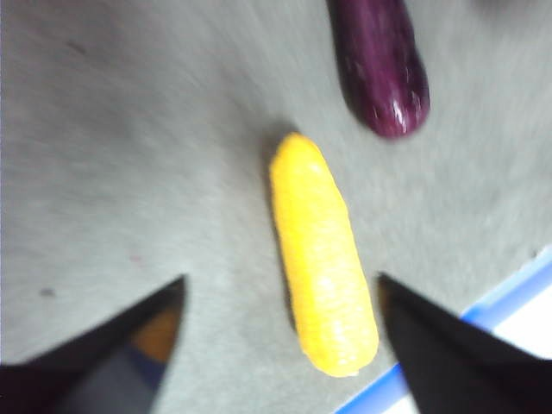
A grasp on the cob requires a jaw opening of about 4cm.
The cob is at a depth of 20cm.
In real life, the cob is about 13cm long.
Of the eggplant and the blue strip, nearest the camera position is the eggplant.
